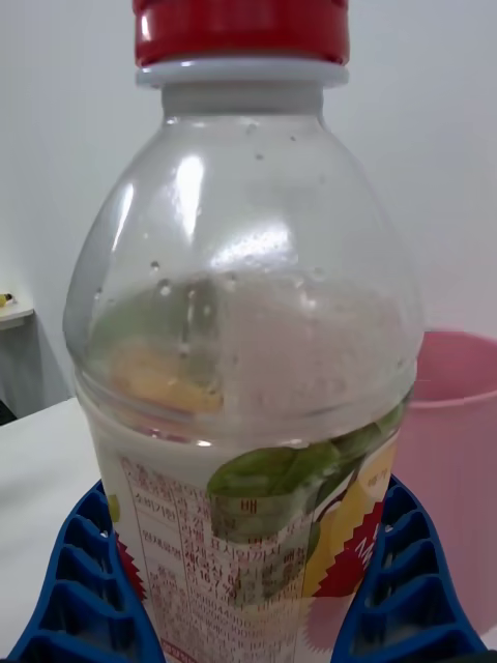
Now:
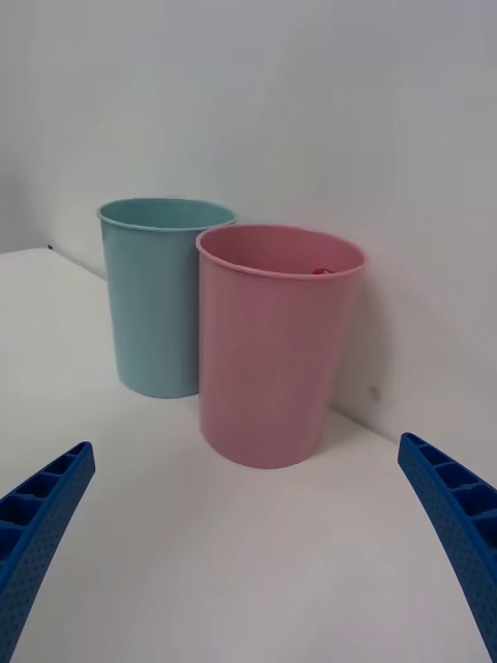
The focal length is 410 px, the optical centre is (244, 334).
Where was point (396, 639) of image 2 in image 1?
out of view
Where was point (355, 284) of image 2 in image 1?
out of view
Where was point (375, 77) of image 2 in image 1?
[469, 155]
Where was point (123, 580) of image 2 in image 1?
out of view
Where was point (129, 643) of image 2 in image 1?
out of view
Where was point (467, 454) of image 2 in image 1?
out of view
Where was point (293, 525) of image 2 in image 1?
out of view
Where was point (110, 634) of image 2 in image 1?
out of view
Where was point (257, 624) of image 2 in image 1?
out of view
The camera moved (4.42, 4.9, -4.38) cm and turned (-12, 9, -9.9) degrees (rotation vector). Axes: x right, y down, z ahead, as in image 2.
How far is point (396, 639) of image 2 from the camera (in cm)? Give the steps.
In image 1: out of view, so can't triangulate
Depth by eye ≈ 29.8 cm
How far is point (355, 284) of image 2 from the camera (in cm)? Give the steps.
In image 1: out of view, so can't triangulate
Depth by eye ≈ 36.2 cm
